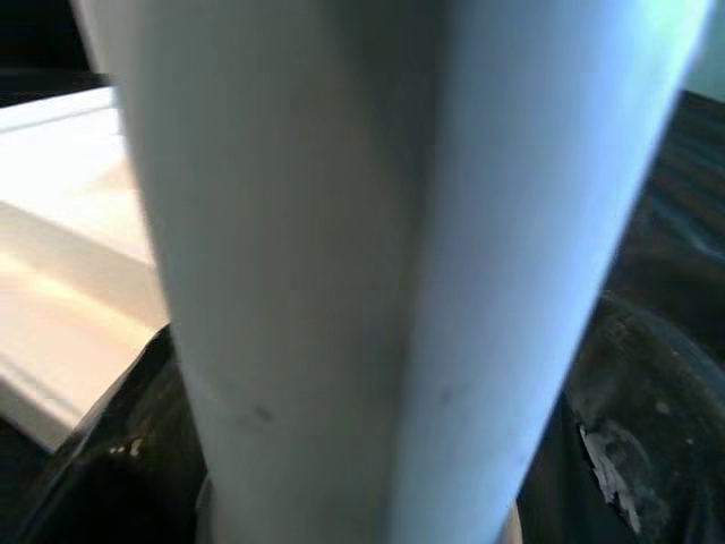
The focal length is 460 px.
viewer distance to the surface at (622, 372) = 6.3 centimetres
camera range to the surface at (118, 384) = 6.6 centimetres
the surface at (104, 466) distance to camera = 5.7 centimetres
